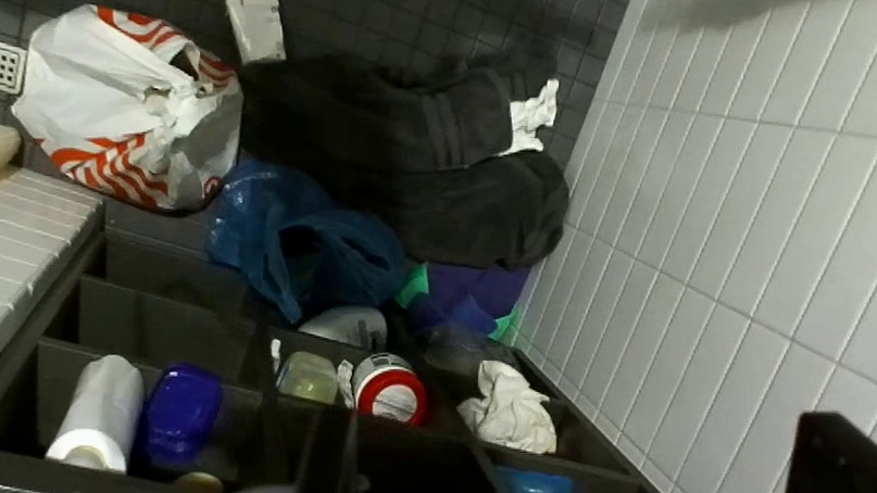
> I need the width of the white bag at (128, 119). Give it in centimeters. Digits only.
34.6
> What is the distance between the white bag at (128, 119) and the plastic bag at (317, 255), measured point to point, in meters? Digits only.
0.349
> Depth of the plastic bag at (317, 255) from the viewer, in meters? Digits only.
1.300
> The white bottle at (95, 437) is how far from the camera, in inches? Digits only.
26.7
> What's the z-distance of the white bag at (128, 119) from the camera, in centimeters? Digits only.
121.2
